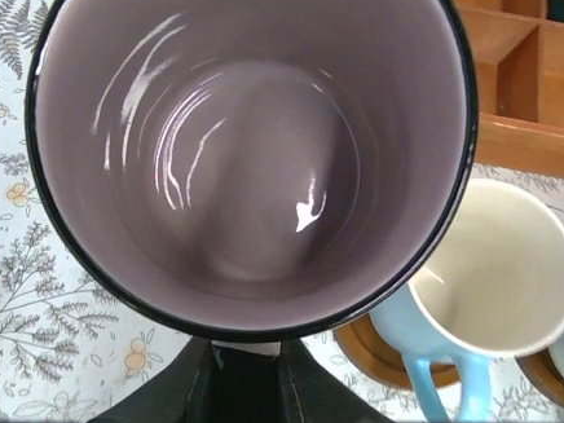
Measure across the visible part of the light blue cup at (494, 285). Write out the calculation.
Physical size ≈ 11.3 cm
Edges: (415, 389), (552, 210)
Apparent size = √((552 - 415)² + (389 - 210)²) = 225 px
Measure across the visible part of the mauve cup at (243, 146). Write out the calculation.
Physical size ≈ 8.8 cm
Edges: (29, 146), (474, 146)
Apparent size = 474 - 29 = 445 px
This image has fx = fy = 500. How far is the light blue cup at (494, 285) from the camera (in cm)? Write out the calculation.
Depth = focal length · physical size / apparent size = 500 · 11.3 / 225 = 25.1 cm
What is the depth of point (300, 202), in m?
0.146
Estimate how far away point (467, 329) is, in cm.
29.1
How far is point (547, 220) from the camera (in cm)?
23.2
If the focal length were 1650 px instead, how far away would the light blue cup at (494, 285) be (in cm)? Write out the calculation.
Depth = focal length · physical size / apparent size = 1650 · 11.3 / 225 = 82.9 cm
